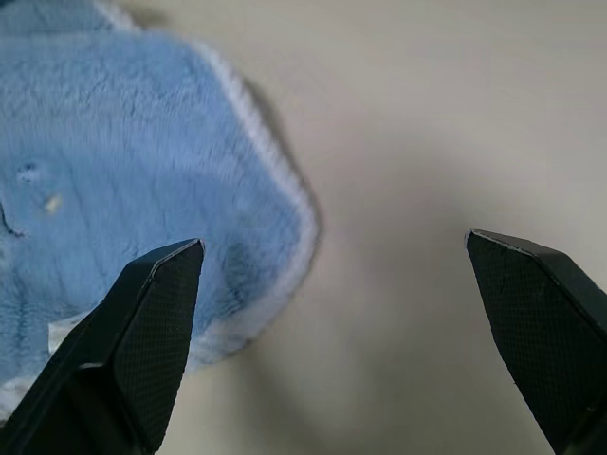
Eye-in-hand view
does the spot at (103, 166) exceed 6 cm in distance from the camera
Yep
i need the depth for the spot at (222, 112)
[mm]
About 156 mm
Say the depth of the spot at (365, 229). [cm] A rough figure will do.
About 14 cm
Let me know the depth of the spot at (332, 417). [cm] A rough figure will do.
About 11 cm
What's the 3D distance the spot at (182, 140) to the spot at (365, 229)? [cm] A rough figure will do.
About 8 cm
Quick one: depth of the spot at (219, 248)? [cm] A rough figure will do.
About 13 cm
